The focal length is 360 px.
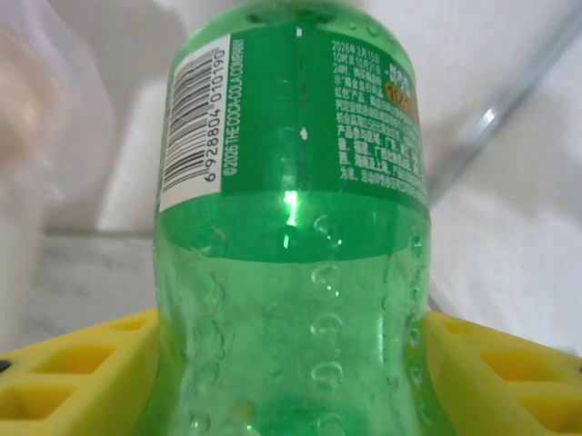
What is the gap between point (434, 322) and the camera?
8.2 cm

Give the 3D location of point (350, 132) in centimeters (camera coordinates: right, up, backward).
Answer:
(1.3, 1.9, -7.8)

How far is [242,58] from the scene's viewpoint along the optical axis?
8.2 cm

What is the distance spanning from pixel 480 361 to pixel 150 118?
1.458 ft

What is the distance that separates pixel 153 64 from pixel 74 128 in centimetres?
24.1

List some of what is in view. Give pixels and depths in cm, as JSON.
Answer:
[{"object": "green bottle", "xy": [291, 228], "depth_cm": 7.2}]

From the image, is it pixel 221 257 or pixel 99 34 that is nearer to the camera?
pixel 221 257

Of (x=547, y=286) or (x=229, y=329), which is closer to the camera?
(x=229, y=329)

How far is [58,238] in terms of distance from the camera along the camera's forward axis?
479 mm

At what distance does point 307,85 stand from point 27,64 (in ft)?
0.743

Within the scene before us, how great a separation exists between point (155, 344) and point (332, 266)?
0.140ft

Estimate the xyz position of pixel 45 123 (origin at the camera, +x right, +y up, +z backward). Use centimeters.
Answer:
(-14.6, 5.5, -21.0)

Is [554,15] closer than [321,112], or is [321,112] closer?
[321,112]

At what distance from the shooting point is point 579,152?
0.609 metres

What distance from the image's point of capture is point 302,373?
69mm

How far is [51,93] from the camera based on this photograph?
205mm

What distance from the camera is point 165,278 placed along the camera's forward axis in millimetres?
80

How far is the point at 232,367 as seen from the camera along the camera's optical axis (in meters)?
0.071
